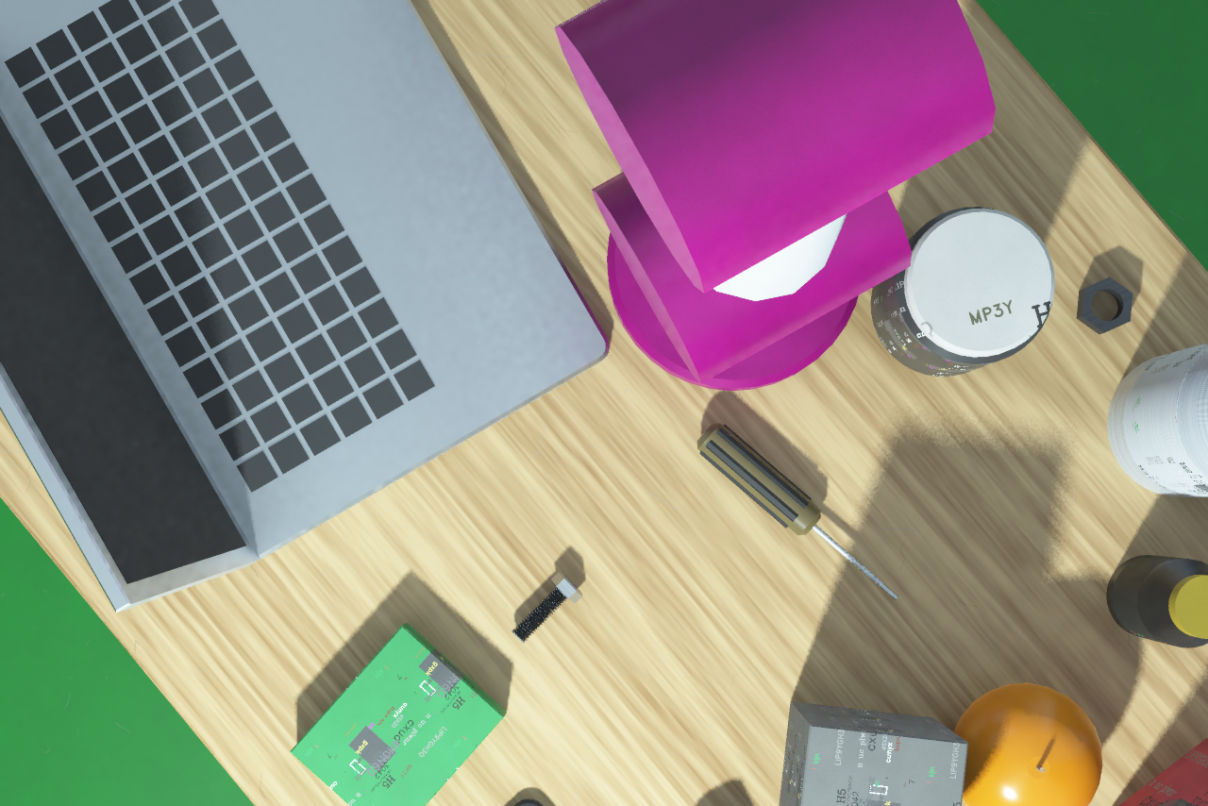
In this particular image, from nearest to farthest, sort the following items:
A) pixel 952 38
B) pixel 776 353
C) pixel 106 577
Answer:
pixel 952 38, pixel 106 577, pixel 776 353

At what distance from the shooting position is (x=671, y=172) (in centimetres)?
70.4

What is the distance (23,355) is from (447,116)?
277 mm

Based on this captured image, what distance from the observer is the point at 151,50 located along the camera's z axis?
119.7 cm

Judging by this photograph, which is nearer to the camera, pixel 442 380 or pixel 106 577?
pixel 106 577

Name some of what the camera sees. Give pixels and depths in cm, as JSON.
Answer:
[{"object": "laptop", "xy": [254, 273], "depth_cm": 119.2}, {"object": "bolt", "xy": [547, 606], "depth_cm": 118.4}]

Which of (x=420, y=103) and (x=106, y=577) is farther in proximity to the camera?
(x=420, y=103)

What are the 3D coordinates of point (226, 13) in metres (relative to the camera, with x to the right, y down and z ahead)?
(-0.200, -0.206, 1.199)

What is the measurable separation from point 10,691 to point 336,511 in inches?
38.01

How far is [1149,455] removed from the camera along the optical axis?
1.120 metres

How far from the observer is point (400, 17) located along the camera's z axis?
1.198 metres

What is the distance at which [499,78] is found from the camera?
120.8cm

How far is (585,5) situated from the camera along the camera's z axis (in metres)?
1.210

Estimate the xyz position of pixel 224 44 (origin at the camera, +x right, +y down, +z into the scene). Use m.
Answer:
(-0.201, -0.189, 1.197)

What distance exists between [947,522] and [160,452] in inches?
16.13

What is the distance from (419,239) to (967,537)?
0.329 meters

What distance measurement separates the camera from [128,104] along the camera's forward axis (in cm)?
119.6

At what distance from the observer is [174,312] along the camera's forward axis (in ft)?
3.909
